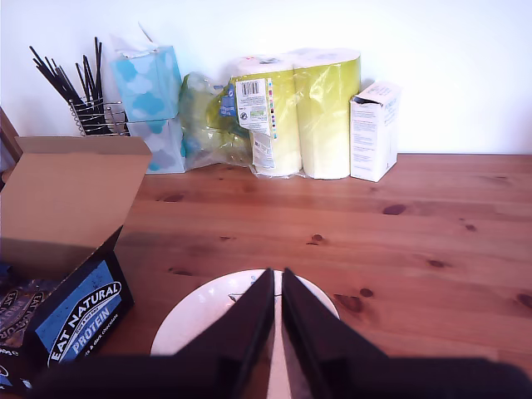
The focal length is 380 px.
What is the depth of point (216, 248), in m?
0.577
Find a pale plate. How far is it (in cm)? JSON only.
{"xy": [205, 305], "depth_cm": 43.9}
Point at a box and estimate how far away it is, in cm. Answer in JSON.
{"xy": [374, 107], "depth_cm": 62.4}
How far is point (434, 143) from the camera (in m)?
0.754
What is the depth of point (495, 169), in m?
0.676
